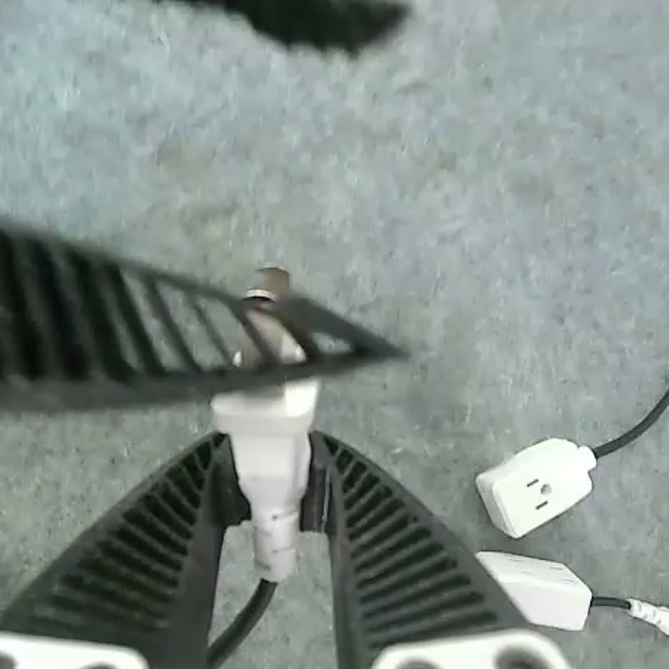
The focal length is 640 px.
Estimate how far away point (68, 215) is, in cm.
29.3
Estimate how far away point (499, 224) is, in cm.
34.1
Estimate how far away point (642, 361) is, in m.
0.351
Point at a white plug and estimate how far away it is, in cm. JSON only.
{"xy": [525, 493], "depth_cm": 30.9}
